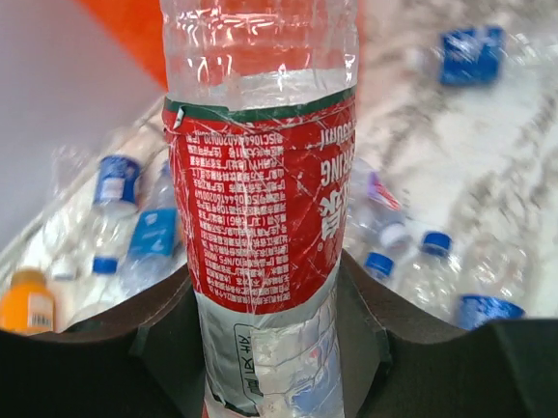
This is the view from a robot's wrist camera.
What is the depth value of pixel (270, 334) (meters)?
The distance from the camera to pixel (270, 334) is 0.098 meters.
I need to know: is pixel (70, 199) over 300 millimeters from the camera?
yes
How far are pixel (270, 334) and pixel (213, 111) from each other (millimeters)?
Straight-line distance, pixel (270, 334) to pixel (213, 111): 57 millimeters.
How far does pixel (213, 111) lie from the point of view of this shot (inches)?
Pixel (213, 111) is at a depth of 3.1 inches.
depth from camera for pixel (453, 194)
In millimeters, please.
In this image, the depth of pixel (453, 194) is roughly 432 millimeters.
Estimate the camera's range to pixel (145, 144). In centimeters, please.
From where the picture was taken, pixel (145, 144) is about 63.0 centimeters away.
